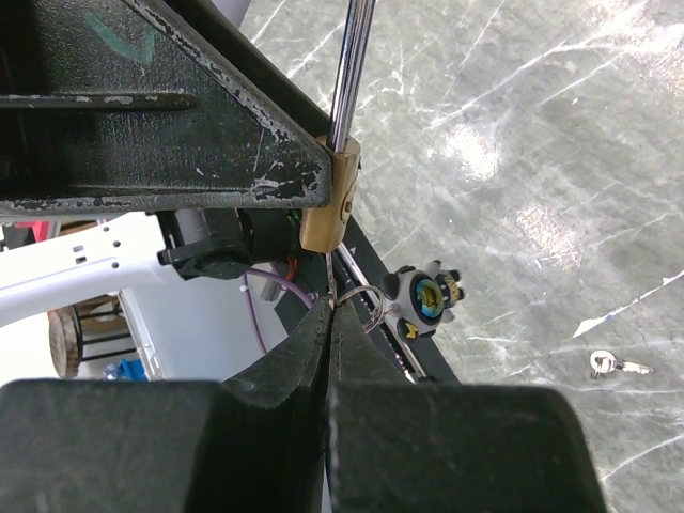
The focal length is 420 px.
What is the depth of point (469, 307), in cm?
34.5
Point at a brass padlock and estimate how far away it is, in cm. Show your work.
Position in the image: (324, 224)
Edge pixels: (315, 251), (350, 138)
Span in the image = sqrt((350 - 315)^2 + (251 - 138)^2) = 118 px
Real span ≈ 3.3 cm
Distance = focal length * real span / span in the image = 420 * 3.3 / 118 = 11.7 cm
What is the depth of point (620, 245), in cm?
26.8
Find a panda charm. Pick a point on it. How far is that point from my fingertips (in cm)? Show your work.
Where the fingertips would meet: pixel (334, 306), depth ≈ 14.9 cm
Panda charm: pixel (423, 296), depth ≈ 17.2 cm
Forward = object depth - fingertip depth = 17.2 - 14.9 = 2.3 cm
Right of the fingertips ≈ 3.6 cm
Down from the fingertips ≈ -0.1 cm
Straight-line distance = sqrt(forward^2 + right^2 + down^2) = sqrt(2.3^2 + 3.6^2 + (-0.1)^2) = 4.3 cm
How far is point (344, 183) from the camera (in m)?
0.107
